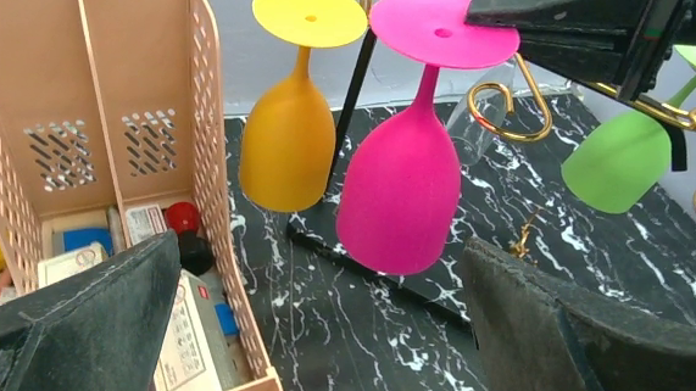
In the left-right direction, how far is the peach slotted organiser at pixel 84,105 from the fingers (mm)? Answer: 209 mm to the left to line up with the peach slotted organiser at pixel 84,105.
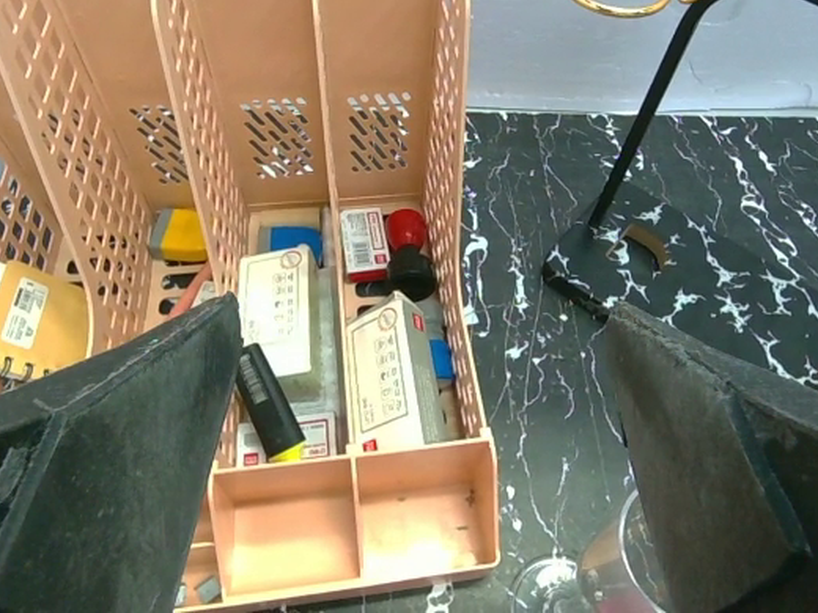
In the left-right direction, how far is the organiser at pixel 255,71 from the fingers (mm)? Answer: 122 mm to the left to line up with the organiser at pixel 255,71.
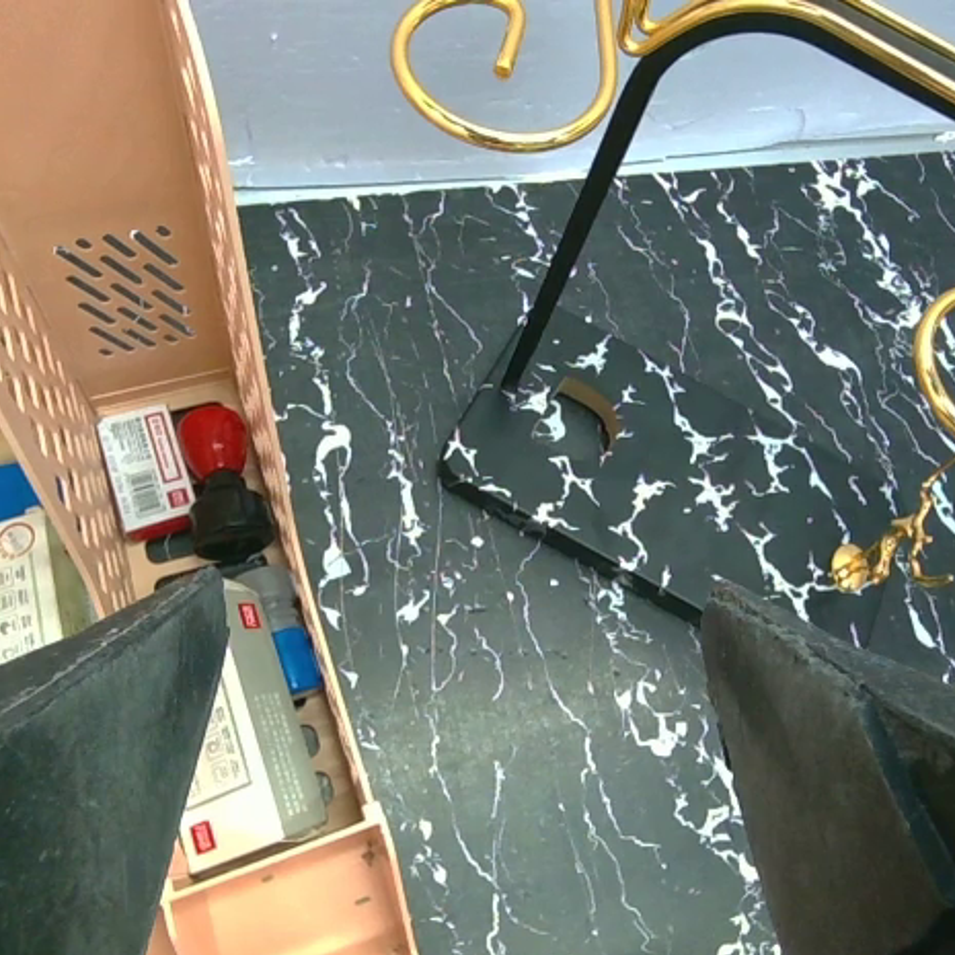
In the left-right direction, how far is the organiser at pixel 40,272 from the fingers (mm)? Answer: 180 mm to the left to line up with the organiser at pixel 40,272.
